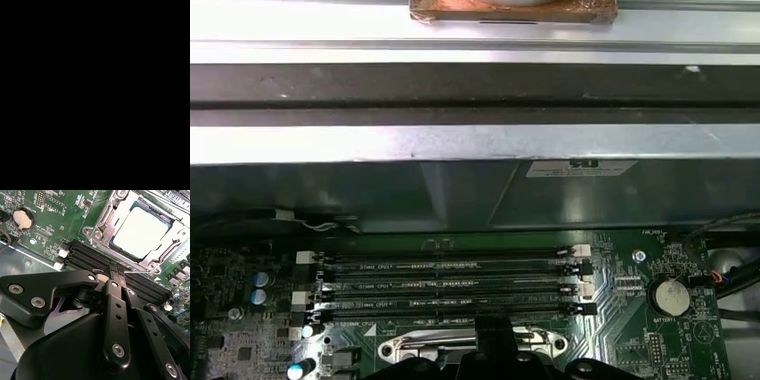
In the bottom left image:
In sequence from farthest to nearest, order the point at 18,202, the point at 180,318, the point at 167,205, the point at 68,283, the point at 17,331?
the point at 180,318 → the point at 18,202 → the point at 167,205 → the point at 68,283 → the point at 17,331

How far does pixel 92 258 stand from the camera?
7.37 inches

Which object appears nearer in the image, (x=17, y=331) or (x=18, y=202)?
(x=17, y=331)

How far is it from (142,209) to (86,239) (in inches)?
2.65

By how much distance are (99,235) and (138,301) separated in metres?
0.085

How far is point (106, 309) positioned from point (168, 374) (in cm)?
4.1

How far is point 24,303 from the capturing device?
2.71 inches

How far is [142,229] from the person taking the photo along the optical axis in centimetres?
14.7

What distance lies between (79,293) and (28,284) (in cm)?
3.7

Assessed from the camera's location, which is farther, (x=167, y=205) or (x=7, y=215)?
(x=7, y=215)

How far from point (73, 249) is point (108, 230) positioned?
1.71 inches

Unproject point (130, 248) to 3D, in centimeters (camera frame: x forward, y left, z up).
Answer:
(16.3, -3.8, 3.9)

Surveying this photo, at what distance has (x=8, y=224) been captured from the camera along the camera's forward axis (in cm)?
18.4

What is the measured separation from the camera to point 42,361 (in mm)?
54

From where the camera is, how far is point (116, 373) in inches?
2.39

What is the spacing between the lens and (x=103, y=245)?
0.171m

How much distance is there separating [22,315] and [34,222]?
5.44 inches

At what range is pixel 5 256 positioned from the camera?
184 mm

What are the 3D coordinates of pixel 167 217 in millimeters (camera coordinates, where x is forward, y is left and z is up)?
(139, -66, 61)

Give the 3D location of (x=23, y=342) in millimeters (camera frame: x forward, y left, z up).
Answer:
(64, 29, -23)

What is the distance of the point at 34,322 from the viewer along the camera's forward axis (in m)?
0.070

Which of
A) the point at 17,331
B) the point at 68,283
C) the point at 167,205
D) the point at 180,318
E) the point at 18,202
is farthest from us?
the point at 180,318

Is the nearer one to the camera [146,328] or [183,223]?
[146,328]
